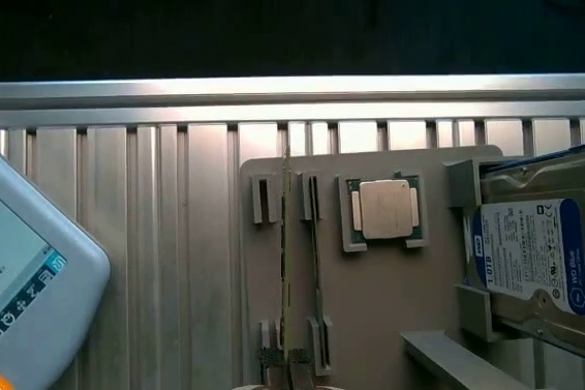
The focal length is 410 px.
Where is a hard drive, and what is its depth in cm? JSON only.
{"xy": [531, 250], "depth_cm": 23.1}
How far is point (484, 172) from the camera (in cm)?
28.1
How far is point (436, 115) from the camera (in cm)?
32.6
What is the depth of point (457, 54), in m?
1.213
